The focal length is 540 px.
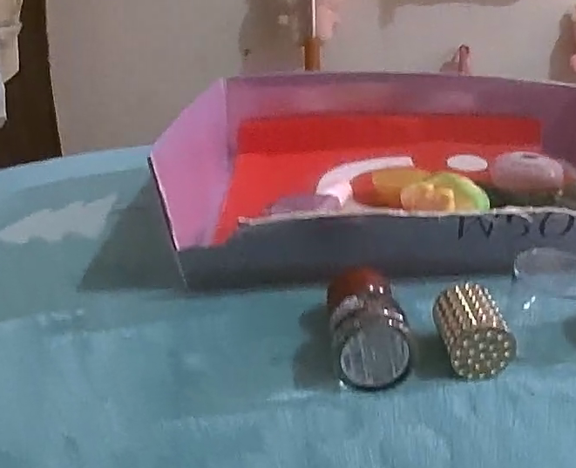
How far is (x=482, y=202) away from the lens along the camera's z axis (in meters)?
0.267

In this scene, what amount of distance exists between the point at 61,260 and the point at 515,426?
0.262m

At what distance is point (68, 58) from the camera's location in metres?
1.315

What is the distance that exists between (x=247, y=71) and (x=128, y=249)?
1.118 metres

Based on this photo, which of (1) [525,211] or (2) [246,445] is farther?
(1) [525,211]

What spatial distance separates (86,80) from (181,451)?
4.520ft

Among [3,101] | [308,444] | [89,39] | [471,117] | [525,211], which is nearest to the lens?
[308,444]

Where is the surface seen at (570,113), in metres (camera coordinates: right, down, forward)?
(0.243, -0.119, 0.426)

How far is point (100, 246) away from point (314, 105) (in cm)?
20.7

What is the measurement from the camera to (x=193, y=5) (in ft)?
4.149

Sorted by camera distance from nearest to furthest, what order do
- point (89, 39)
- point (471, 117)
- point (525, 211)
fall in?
1. point (525, 211)
2. point (471, 117)
3. point (89, 39)

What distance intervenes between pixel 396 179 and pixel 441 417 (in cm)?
18.9

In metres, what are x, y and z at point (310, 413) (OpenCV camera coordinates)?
(0.007, 0.060, 0.175)

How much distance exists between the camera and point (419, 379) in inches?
7.32

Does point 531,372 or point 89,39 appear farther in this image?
point 89,39

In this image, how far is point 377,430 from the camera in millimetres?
164

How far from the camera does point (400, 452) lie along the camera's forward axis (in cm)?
15.5

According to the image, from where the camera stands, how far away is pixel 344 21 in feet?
4.142

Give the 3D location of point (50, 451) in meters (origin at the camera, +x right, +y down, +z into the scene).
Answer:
(-0.087, 0.071, 0.166)

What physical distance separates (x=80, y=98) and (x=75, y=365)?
4.340ft

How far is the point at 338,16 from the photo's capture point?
1255 millimetres

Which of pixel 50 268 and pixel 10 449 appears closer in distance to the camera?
pixel 10 449

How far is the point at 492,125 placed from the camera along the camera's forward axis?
1.397 feet
